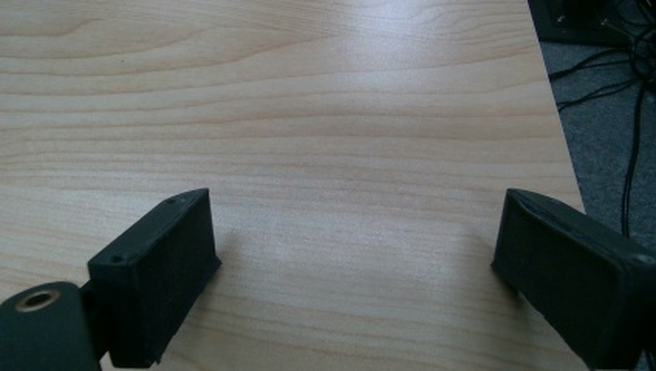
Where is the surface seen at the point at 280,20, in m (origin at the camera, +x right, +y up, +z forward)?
(-0.021, 0.075, 0.153)

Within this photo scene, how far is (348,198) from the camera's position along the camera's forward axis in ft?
0.36

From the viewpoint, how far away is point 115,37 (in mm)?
148

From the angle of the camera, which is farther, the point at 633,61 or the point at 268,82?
the point at 633,61

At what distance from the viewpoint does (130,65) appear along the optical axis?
0.14 m

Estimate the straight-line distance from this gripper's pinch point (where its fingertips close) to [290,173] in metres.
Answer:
0.02

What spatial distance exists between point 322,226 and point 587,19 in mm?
1654

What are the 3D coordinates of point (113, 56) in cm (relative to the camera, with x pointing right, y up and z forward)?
(-9.1, 5.5, 14.2)

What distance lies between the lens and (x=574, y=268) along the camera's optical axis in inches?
2.54

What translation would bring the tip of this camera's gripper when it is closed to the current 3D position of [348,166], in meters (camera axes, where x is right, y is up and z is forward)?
(-0.001, 0.013, 0.005)

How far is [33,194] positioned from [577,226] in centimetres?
15.5

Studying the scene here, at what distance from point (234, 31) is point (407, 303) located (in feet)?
0.43

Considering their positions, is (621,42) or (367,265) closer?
(367,265)

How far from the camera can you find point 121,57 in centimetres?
14.2

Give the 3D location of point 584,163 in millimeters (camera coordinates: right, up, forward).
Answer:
(761, 66, 990)

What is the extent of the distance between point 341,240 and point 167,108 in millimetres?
84

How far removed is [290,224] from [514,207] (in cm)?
6.3

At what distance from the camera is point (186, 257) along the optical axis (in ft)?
0.24

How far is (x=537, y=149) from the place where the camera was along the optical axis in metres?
0.12

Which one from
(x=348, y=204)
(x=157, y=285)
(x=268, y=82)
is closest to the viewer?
(x=157, y=285)

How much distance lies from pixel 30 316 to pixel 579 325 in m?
0.10

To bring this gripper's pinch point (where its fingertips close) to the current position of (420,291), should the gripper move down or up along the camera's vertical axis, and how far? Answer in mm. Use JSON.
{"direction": "down", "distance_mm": 24}

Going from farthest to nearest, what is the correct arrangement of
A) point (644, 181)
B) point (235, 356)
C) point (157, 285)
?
point (644, 181), point (235, 356), point (157, 285)

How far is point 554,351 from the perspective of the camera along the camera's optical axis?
0.295 ft

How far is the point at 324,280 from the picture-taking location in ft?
0.32

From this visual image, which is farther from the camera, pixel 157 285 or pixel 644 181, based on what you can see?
pixel 644 181

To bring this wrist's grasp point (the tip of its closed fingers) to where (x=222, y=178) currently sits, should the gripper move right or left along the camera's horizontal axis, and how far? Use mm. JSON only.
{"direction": "left", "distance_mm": 45}
